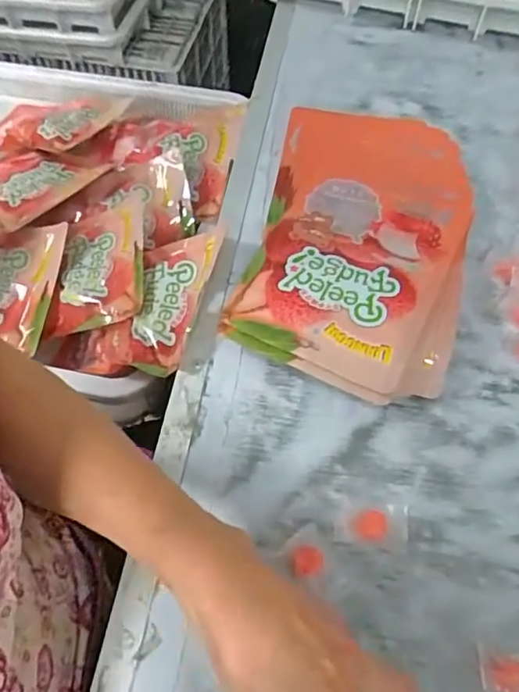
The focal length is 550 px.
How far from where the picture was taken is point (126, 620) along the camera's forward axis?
14.27 inches

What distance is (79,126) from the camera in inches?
28.52

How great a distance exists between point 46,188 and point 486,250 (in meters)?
0.51

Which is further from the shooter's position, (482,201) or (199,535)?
(482,201)

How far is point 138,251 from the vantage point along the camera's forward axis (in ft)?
1.85

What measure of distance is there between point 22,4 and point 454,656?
1235 millimetres

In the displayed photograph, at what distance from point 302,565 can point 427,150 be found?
45.0 centimetres

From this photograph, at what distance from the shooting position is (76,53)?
110.5cm

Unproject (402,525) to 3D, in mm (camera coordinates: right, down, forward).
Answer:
(102, 127, 391)

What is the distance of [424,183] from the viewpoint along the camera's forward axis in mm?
579

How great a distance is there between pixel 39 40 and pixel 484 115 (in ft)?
2.97

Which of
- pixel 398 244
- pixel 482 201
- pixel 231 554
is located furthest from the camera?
pixel 482 201

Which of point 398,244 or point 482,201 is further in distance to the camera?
point 482,201

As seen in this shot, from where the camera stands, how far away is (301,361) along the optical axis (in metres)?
0.45

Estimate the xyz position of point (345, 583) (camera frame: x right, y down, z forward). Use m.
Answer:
(0.058, 0.162, 0.376)

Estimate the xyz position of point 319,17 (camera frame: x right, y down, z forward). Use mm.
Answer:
(90, -493, 827)

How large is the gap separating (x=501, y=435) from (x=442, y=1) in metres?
0.59

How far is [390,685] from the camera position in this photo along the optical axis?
0.30m

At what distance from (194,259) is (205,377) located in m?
0.15

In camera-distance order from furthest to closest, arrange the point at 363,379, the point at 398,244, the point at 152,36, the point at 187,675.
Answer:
the point at 152,36 → the point at 398,244 → the point at 363,379 → the point at 187,675

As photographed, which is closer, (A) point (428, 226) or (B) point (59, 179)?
(A) point (428, 226)

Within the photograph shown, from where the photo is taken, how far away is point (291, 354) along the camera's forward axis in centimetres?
45.2

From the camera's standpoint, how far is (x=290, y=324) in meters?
0.46
